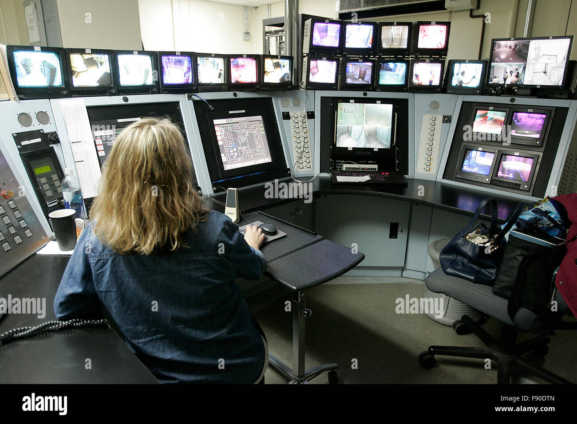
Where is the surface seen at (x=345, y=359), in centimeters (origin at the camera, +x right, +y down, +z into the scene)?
(32, 83, 222)

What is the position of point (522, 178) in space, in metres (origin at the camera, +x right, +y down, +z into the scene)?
(1.48, -0.21, 2.49)

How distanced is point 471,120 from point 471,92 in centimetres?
19

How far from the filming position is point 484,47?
4.50m

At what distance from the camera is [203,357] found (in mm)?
1156

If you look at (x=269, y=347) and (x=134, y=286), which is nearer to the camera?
(x=134, y=286)

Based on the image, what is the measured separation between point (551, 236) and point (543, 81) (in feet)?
4.44

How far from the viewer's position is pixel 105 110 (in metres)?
2.05

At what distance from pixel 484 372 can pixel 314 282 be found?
1339 mm

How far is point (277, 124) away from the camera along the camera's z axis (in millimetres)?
2734

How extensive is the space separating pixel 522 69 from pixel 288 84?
59.6 inches

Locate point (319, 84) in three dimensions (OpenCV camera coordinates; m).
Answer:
(0.23, -0.92, 2.83)

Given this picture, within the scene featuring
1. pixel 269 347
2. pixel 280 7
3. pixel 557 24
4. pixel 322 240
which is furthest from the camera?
pixel 280 7

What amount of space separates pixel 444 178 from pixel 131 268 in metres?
2.36

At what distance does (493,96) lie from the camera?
8.63ft

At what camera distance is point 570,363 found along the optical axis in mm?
2201

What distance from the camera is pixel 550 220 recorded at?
5.47ft

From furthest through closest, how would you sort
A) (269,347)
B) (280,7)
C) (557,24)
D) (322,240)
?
(280,7) → (557,24) → (269,347) → (322,240)

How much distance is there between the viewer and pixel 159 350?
113 centimetres

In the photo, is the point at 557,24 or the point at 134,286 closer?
the point at 134,286

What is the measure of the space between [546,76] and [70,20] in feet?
10.3

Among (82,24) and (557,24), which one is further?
(557,24)

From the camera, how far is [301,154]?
283 cm
